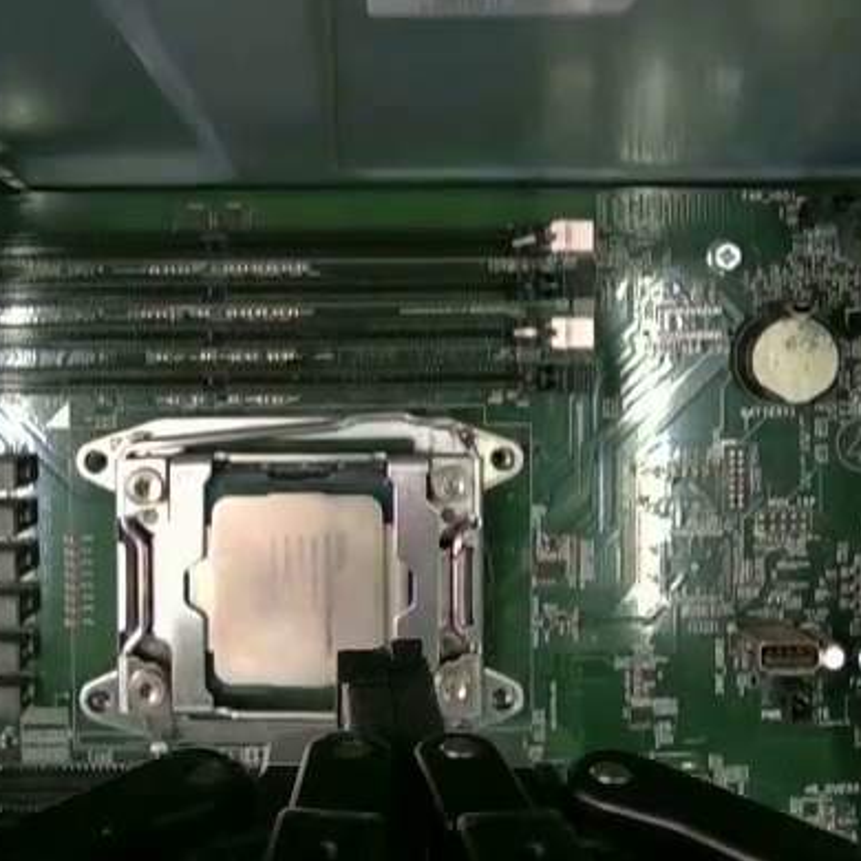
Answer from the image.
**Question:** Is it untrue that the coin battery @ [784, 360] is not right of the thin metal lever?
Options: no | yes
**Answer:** yes

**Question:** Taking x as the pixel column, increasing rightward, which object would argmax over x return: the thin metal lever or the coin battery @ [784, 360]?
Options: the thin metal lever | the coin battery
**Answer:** the coin battery

